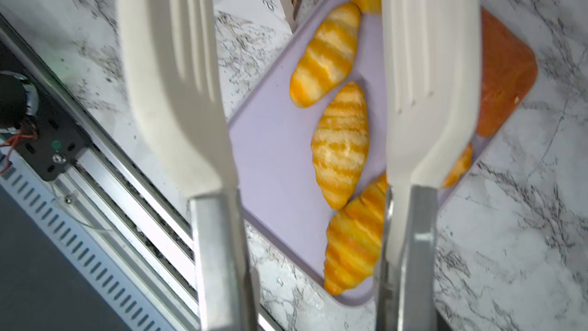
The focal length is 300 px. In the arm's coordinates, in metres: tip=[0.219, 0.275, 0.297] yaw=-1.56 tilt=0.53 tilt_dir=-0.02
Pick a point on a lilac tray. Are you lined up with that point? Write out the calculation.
Lilac tray: pixel (270, 145)
Going straight down, the gripper lands at: (321, 186)
Offset right in the picture ≈ -0.065 m
Offset up in the picture ≈ 0.045 m
Picture right, in the arm's axes = (cos(yaw), sin(yaw)) = (cos(-1.56), sin(-1.56)) = (0.011, -1.000)
Picture up, in the arm's axes = (-sin(yaw), cos(yaw)) = (1.000, 0.011)
Move = offset right × picture right + offset up × picture up = -0.065 × (0.011, -1.000) + 0.045 × (1.000, 0.011) = (0.044, 0.065) m
New position = tip + move = (0.219, 0.275) + (0.044, 0.065) = (0.263, 0.340) m
Distance to move = √(0.044² + 0.065²) = 0.078 m
Lined up (within 0.02 m)? 0.078 ≥ 0.02, so no
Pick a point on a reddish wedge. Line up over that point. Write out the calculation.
Reddish wedge: pixel (504, 77)
Going straight down, the gripper lands at: (321, 186)
Offset right in the picture ≈ 0.209 m
Offset up in the picture ≈ 0.115 m
Picture right, in the arm's axes = (cos(yaw), sin(yaw)) = (cos(-1.56), sin(-1.56)) = (0.011, -1.000)
Picture up, in the arm's axes = (-sin(yaw), cos(yaw)) = (1.000, 0.011)
Move = offset right × picture right + offset up × picture up = 0.209 × (0.011, -1.000) + 0.115 × (1.000, 0.011) = (0.117, -0.208) m
New position = tip + move = (0.219, 0.275) + (0.117, -0.208) = (0.336, 0.067) m
Distance to move = √(0.117² + (-0.208)²) = 0.239 m
Lined up to begin with (within 0.02 m)? 0.239 ≥ 0.02, so no
